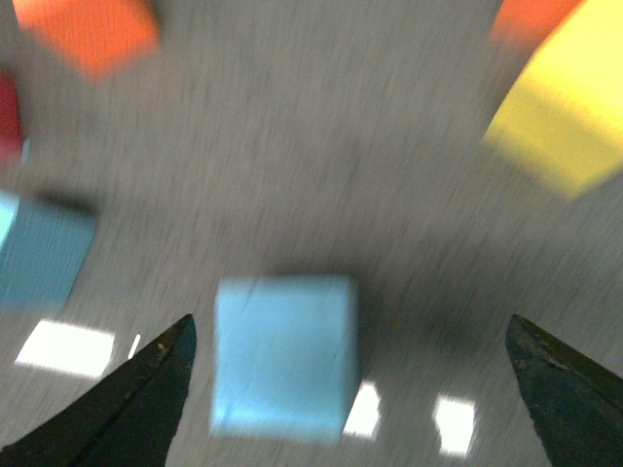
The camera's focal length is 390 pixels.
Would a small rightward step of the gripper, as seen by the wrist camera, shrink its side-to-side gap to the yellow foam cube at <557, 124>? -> yes
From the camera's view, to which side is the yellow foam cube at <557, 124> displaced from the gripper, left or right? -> right
